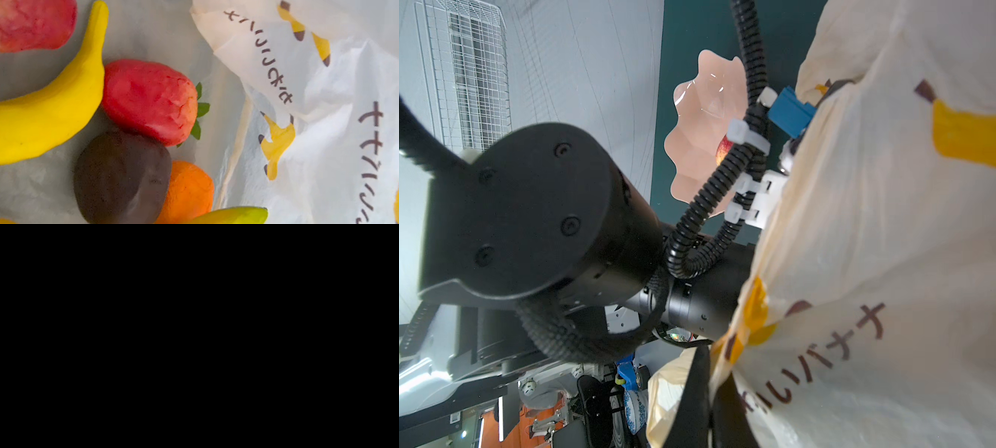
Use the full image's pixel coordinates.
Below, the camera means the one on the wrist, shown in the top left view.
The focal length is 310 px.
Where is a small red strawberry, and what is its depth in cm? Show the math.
Pixel: (148, 102)
Edge pixels: (135, 130), (162, 64)
Size in pixels = √((162 - 135)² + (130 - 64)²) = 71 px
Real size ≈ 4.5 cm
Distance = focal length · real size / size in pixels = 310 · 4.5 / 71 = 19.6 cm
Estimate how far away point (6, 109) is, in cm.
13.8
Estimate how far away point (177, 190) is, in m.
0.219
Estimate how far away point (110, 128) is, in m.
0.209
